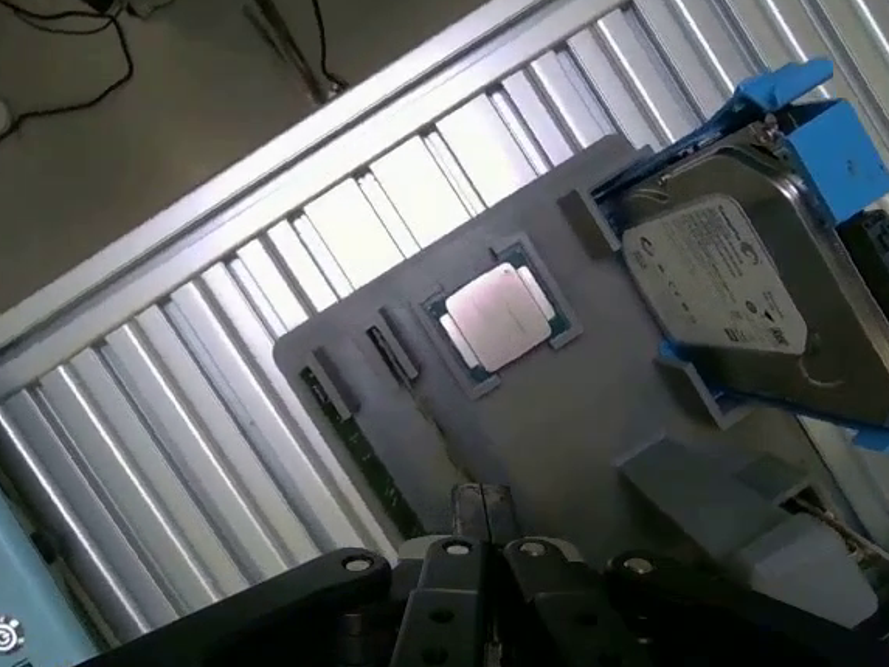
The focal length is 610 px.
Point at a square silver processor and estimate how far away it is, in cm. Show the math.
Location: (500, 315)
Edge pixels: (455, 344), (542, 290)
Size in the image = √((542 − 455)² + (344 − 290)²) = 102 px
True size ≈ 4.9 cm
Depth = focal length × true size / size in the image = 610 × 4.9 / 102 = 29.3 cm
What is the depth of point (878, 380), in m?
0.167
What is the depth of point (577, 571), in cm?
10.1
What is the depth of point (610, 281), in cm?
30.3
